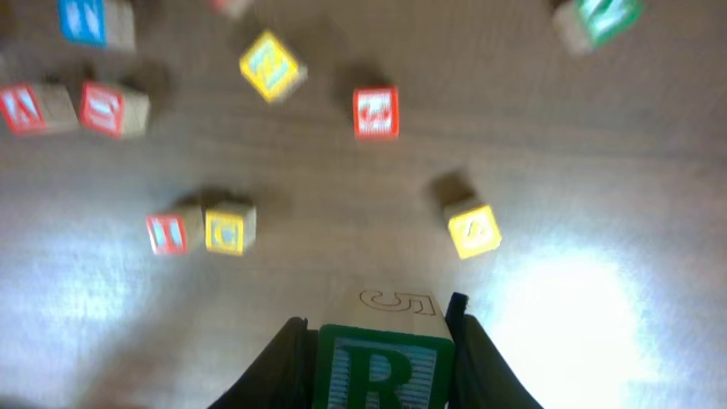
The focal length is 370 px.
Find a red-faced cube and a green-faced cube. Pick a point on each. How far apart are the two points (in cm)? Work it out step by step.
Red-faced cube: at (375, 100), depth ≈ 24.5 cm
Green-faced cube: at (588, 21), depth ≈ 22.2 cm
Gap in the image plane ≈ 13.6 cm
Depth gap = 24.5 - 22.2 = 2.3 cm
Distance = √(gap in the image plane² + depth gap²) = √(13.6² + 2.3²) = 13.8 cm
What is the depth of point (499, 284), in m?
0.31
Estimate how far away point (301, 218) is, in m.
0.31
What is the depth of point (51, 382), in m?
0.39
